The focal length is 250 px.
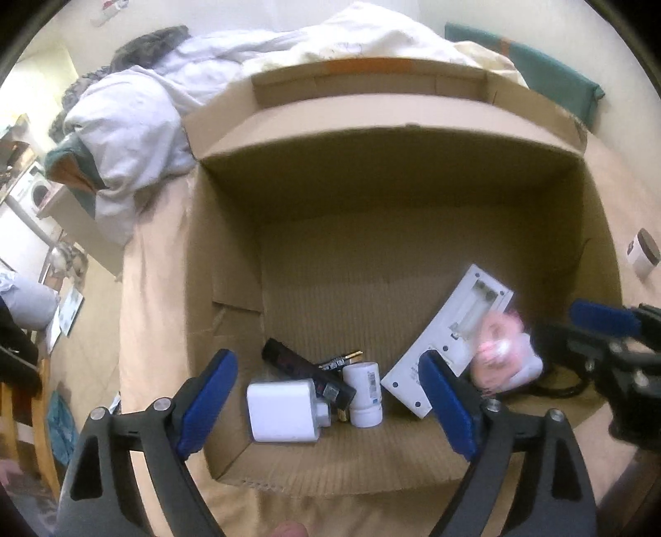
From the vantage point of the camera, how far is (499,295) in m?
0.168

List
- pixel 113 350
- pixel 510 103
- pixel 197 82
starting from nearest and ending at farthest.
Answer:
pixel 510 103 → pixel 197 82 → pixel 113 350

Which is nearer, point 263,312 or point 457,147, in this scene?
point 457,147

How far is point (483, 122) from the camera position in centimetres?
12.1

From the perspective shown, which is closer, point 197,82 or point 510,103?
point 510,103

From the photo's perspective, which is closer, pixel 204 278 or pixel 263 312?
pixel 204 278

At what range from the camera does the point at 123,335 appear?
0.241 meters

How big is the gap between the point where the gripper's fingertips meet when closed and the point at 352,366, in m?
0.055

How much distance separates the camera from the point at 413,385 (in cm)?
16.5

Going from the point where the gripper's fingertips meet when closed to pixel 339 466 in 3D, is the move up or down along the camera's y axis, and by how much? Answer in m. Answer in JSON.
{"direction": "down", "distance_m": 0.067}

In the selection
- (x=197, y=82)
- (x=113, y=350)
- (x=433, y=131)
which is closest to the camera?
(x=433, y=131)

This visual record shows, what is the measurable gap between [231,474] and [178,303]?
20.4 centimetres

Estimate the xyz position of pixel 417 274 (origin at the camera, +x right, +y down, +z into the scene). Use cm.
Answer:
(7.4, -0.6, 20.0)

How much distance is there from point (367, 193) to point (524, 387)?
206mm

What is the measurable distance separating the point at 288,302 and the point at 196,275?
99 mm

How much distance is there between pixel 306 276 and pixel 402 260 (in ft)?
0.264

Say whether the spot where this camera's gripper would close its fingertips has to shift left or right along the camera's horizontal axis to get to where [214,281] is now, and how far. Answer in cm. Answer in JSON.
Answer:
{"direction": "left", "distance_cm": 6.4}

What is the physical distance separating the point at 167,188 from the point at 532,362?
21.88 inches

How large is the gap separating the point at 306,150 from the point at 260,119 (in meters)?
0.090

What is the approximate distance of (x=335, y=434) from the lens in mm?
157

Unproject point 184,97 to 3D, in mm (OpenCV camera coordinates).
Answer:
(-284, -364, 345)

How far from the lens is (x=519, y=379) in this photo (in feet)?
0.451

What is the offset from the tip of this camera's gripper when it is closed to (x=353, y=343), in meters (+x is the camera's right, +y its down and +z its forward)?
(0.020, 0.014, 0.065)

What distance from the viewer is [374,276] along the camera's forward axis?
204 mm

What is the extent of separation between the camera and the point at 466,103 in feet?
0.596

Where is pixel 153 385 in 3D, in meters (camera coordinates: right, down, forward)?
(-0.182, 0.109, 0.204)

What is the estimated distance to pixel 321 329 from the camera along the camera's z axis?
20.1 cm
